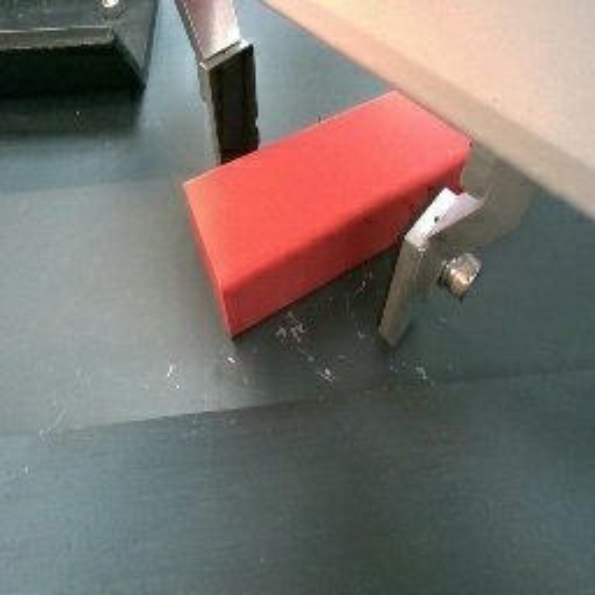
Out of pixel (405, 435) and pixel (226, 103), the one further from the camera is pixel (226, 103).
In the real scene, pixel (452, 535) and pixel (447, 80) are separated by six centimetres, point to point.
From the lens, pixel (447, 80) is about six centimetres away.
